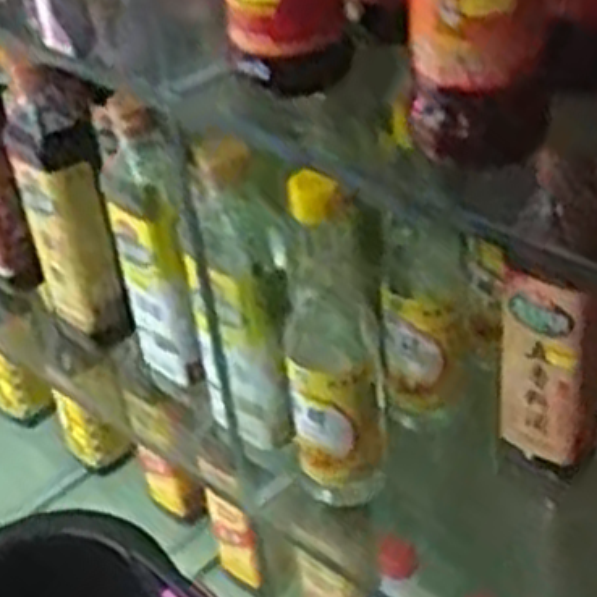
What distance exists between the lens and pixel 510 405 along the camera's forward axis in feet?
2.58

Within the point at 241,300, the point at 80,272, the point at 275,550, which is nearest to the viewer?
the point at 241,300

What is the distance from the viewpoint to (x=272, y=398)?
31.75 inches

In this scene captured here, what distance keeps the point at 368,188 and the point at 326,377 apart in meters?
0.14

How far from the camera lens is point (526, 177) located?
726mm

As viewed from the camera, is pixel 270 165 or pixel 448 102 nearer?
pixel 448 102

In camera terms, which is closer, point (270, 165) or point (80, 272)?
point (270, 165)

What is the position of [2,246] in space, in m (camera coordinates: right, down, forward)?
(-0.247, -0.042, 1.014)

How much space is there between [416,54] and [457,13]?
44 mm

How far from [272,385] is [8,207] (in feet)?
1.05

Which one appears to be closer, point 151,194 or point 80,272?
point 151,194

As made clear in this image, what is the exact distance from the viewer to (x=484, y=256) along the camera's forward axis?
2.675 feet

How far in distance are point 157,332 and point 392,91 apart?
26.0cm

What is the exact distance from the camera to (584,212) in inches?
28.12

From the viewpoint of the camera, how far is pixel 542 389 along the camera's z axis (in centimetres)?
75.6

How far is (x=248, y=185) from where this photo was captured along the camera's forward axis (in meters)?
0.77

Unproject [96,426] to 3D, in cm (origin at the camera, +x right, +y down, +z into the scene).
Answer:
(-21.2, 13.5, 124.6)

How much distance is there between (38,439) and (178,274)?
2.568 feet

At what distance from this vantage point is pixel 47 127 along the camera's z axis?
2.936 feet

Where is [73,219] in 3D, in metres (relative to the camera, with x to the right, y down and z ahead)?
(-0.167, -0.058, 0.902)

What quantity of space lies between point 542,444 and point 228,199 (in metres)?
0.27

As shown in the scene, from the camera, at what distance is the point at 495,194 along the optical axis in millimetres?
761

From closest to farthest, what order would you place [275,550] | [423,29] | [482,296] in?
[423,29] → [482,296] → [275,550]
